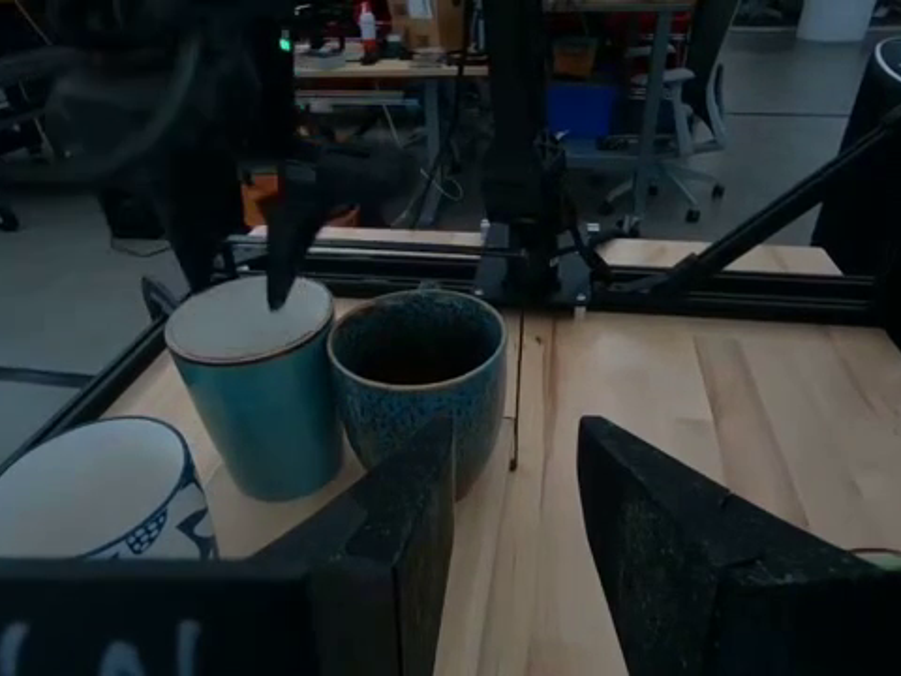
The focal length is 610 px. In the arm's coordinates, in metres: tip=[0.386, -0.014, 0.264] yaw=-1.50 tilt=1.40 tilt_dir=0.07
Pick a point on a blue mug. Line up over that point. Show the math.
Blue mug: at (417, 344)
Where the gripper would land: below the image
Error right in the image ~ -0.043 m
Error up in the image ~ 0.244 m
Image right, in the arm's axes = (cos(yaw), sin(yaw)) = (cos(-1.50), sin(-1.50)) = (0.071, -0.997)
Image up, in the arm's axes = (-sin(yaw), cos(yaw)) = (0.997, 0.071)
Move = error right * image right + error up * image up = -0.043 * (0.071, -0.997) + 0.244 * (0.997, 0.071) = (0.240, 0.060) m
Target = tip + move = (0.386, -0.014) + (0.240, 0.060) = (0.626, 0.046) m
Length of the move = sqrt(0.240**2 + 0.060**2) = 0.247 m
Lined up before the move (within 0.02 m)? 0.247 >= 0.02, so no
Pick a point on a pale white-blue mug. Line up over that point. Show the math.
Pale white-blue mug: at (96, 498)
Where the gripper would land: below the image
Error right in the image ~ -0.166 m
Error up in the image ~ 0.101 m
Image right, in the arm's axes = (cos(yaw), sin(yaw)) = (cos(-1.50), sin(-1.50)) = (0.071, -0.997)
Image up, in the arm's axes = (-sin(yaw), cos(yaw)) = (0.997, 0.071)
Move = error right * image right + error up * image up = -0.166 * (0.071, -0.997) + 0.101 * (0.997, 0.071) = (0.089, 0.173) m
Target = tip + move = (0.386, -0.014) + (0.089, 0.173) = (0.475, 0.159) m
Length of the move = sqrt(0.089**2 + 0.173**2) = 0.195 m
Lined up before the move (within 0.02 m)? 0.195 >= 0.02, so no
